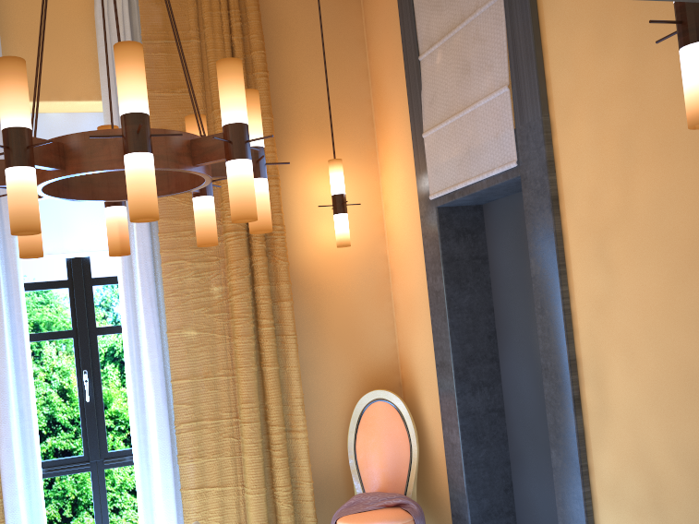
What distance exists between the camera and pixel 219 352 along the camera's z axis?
15.4 feet

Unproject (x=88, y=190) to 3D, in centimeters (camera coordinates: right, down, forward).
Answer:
(-100, -27, 310)

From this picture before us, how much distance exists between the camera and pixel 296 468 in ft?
15.6

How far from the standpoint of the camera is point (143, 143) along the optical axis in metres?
2.42

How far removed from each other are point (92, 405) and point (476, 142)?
268cm

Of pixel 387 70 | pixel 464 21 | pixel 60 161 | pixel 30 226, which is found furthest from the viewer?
pixel 387 70

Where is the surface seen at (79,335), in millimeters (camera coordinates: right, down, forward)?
(-1600, 435, 4800)

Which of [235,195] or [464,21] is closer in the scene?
[235,195]

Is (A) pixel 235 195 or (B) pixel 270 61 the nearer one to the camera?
(A) pixel 235 195

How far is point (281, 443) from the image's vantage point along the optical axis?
15.4ft

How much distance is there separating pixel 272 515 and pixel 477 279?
1.81 m

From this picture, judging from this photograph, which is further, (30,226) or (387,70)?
(387,70)

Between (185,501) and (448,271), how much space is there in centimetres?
197

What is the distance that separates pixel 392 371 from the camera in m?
5.22

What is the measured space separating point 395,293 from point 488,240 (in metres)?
0.85

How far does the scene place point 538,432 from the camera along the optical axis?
4244 millimetres

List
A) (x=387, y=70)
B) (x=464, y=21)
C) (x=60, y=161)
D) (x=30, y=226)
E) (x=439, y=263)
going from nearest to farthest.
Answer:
(x=30, y=226), (x=60, y=161), (x=464, y=21), (x=439, y=263), (x=387, y=70)

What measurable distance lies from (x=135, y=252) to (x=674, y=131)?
2.94 meters

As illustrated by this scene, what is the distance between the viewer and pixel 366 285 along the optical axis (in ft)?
17.1

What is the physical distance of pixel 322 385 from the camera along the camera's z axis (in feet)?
16.6

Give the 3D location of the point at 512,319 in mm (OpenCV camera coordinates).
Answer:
(873, 311, 4420)

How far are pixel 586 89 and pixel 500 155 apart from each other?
0.61m

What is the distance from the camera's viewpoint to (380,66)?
17.0ft
